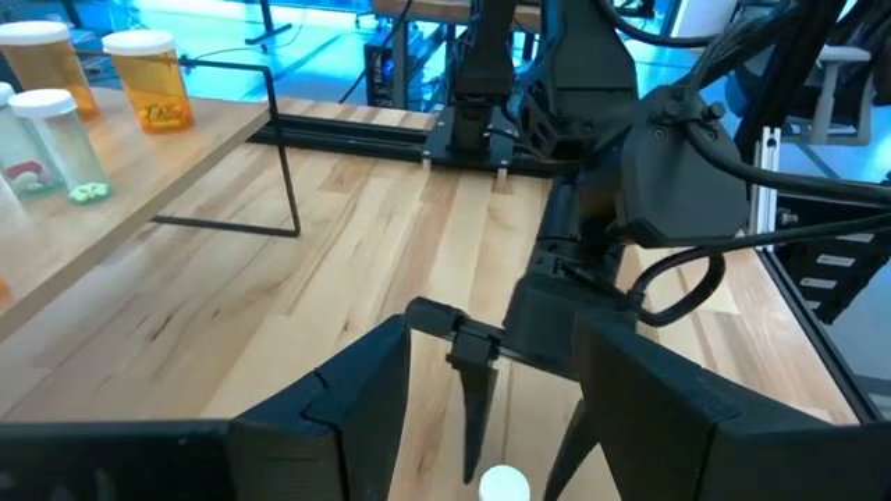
Prompt: how far is the white cap located at (141, 42) in front of gripper along the direction its pointing
Options: 25.6 centimetres | 38.8 centimetres
Response: 25.6 centimetres

Prompt: Compared with the jaws, is the white cap located at (141, 42) on the left or the right?
Options: right | left
Response: left

Prompt: wrist camera vertical offset from the gripper axis to the white cap located at (141, 42)
Options: down by 9.0 centimetres | up by 9.0 centimetres
Response: up by 9.0 centimetres

